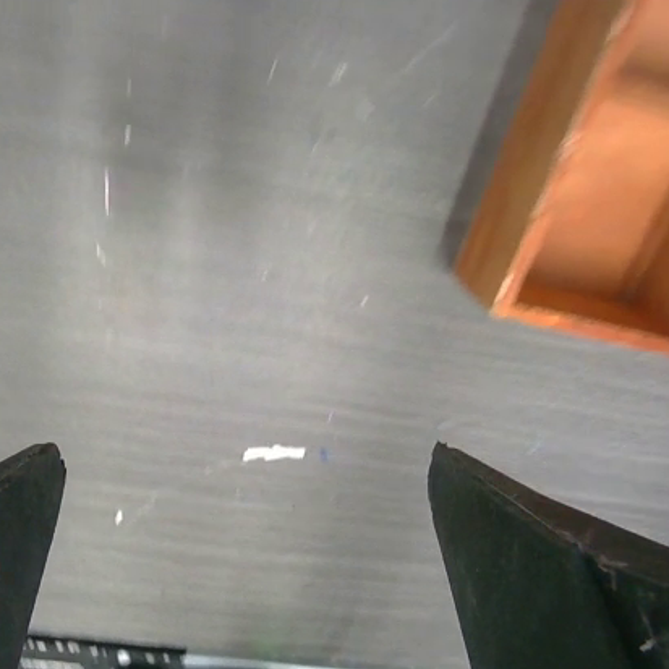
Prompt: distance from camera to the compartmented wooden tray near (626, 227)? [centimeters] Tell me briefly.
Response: Roughly 27.9 centimeters from the viewpoint.

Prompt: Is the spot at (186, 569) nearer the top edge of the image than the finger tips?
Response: No.

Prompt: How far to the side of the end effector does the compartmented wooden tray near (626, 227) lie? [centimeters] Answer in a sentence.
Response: It comes to 16.7 centimeters to the right.

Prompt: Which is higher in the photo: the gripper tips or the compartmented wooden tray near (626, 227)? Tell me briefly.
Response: The compartmented wooden tray near (626, 227) is higher in the photo.

